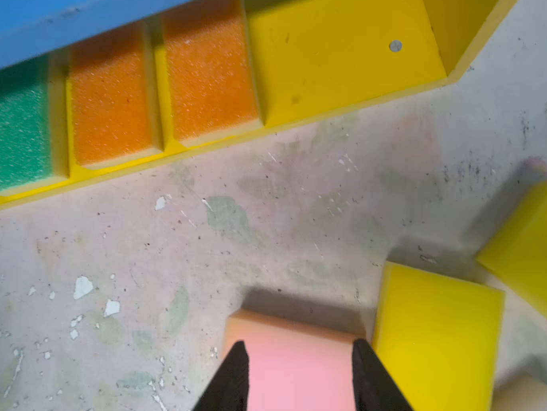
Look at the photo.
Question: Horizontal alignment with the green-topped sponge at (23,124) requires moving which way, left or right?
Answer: Left.

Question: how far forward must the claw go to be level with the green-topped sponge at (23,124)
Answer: About 18 cm.

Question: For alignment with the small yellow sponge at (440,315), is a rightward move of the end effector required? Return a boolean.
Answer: True

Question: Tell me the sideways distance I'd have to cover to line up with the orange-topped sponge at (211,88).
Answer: Left 6 cm.

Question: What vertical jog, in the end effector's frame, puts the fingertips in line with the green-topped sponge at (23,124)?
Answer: Up 4 cm.

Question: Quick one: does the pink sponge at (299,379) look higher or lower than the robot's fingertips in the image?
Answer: Lower.

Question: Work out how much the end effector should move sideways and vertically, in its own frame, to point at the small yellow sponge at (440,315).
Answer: Right 9 cm and down 5 cm.

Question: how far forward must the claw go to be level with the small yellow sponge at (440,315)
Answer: About 6 cm.

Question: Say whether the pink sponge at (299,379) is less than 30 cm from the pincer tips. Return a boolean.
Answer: True

